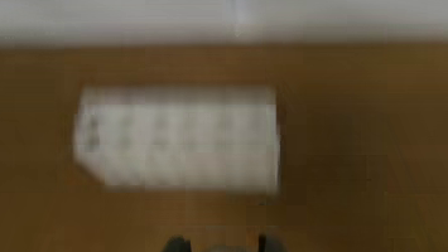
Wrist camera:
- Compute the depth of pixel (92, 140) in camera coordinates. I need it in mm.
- Approximately 369 mm.
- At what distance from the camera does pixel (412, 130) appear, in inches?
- Pixel (412, 130) sits about 16.5 in away.
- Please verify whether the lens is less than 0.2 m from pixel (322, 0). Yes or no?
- No.
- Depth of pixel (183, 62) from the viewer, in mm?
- That's 491 mm.
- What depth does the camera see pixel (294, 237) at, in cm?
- Roughly 38.5 cm.
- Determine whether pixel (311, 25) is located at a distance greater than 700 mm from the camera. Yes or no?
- No.
